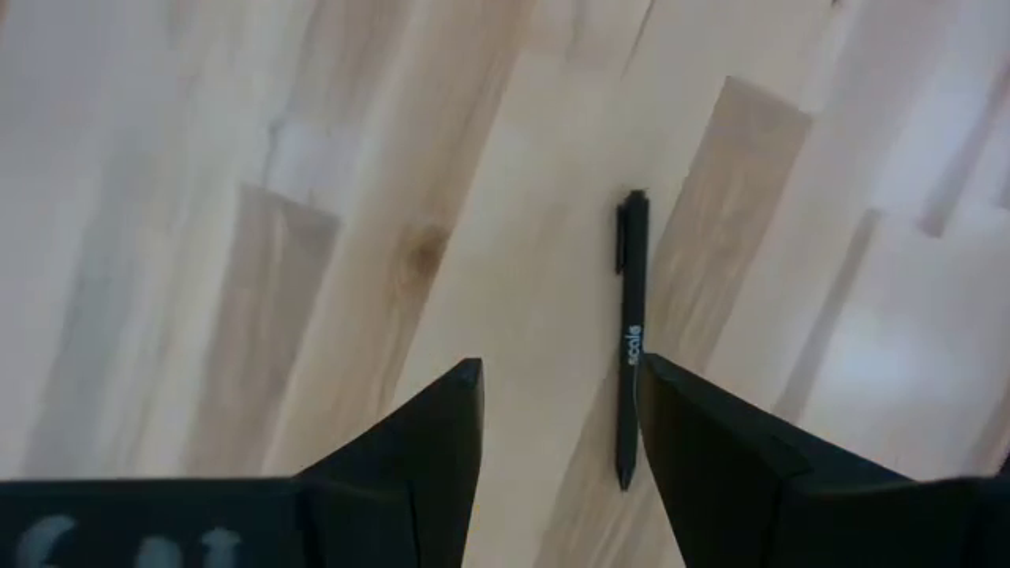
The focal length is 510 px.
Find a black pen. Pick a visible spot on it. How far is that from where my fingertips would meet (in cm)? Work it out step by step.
Where the fingertips would meet: pixel (557, 379), depth ≈ 11.0 cm
Black pen: pixel (633, 210), depth ≈ 22.1 cm
Ahead = object depth - fingertip depth = 22.1 - 11.0 = 11.1 cm
Right of the fingertips ≈ 4.3 cm
Down from the fingertips ≈ -5.4 cm
Straight-line distance = sqrt(ahead^2 + right^2 + down^2) = sqrt(11.1^2 + 4.3^2 + (-5.4)^2) = 13.1 cm
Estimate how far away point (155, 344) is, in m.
0.208
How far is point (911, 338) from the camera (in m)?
0.259
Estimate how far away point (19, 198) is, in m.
0.192
